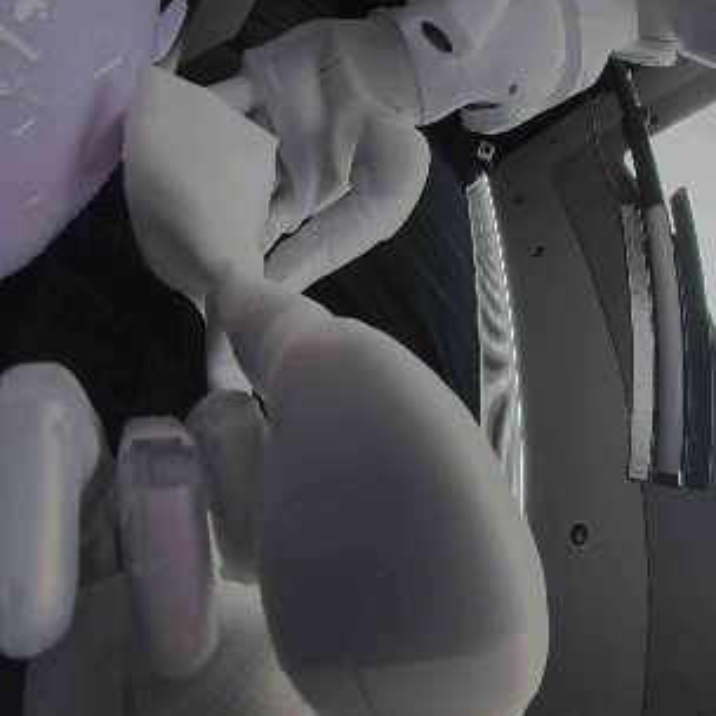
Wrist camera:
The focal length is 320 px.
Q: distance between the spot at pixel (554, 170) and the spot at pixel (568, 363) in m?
1.43m

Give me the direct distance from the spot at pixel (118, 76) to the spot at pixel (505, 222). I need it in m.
2.78m

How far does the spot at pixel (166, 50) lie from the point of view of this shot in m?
0.30m

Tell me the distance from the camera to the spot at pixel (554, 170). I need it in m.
2.18m

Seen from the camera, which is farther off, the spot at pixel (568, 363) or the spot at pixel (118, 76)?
The spot at pixel (568, 363)

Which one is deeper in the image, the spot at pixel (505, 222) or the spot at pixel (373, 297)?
The spot at pixel (505, 222)

